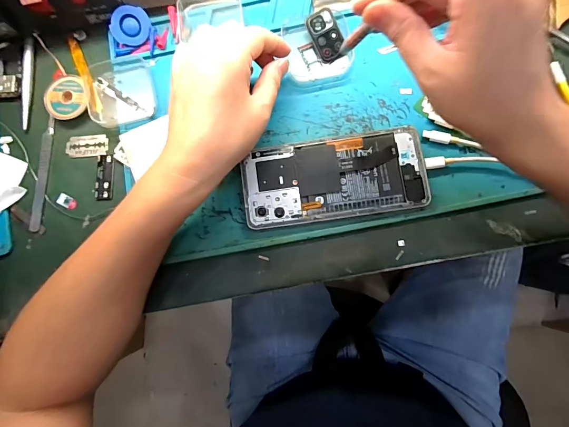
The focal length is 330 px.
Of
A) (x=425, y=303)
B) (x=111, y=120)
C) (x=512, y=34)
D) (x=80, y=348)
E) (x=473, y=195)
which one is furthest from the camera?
(x=425, y=303)

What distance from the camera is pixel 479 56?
17.6 centimetres

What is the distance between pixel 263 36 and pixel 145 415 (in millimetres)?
1168

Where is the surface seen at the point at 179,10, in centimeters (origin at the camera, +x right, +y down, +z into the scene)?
(-10.3, -19.9, 32.2)

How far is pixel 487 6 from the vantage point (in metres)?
0.16

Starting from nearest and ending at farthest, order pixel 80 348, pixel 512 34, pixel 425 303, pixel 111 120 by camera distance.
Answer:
pixel 512 34 < pixel 80 348 < pixel 111 120 < pixel 425 303

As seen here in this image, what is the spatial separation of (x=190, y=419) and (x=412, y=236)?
3.449 ft

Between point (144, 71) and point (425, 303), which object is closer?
point (144, 71)

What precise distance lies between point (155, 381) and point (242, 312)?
737 mm

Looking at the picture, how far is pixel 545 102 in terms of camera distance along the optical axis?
7.27 inches

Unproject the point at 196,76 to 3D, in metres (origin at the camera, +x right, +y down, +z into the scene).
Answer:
(-0.064, -0.100, 0.237)

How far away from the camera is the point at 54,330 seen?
0.23 m

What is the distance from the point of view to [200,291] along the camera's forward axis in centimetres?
30.2

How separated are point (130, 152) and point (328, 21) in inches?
8.89

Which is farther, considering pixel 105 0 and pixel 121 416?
pixel 121 416

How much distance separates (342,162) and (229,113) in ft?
0.37

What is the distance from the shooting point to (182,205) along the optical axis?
236mm

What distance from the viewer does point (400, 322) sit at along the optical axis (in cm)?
54.2

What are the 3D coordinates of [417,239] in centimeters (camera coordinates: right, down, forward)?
(11.7, 2.3, 28.8)

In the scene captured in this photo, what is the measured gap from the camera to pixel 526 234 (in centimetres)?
28.2

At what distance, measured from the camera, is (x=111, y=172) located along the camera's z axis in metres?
0.32

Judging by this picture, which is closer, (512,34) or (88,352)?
(512,34)

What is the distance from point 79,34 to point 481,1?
1.188ft
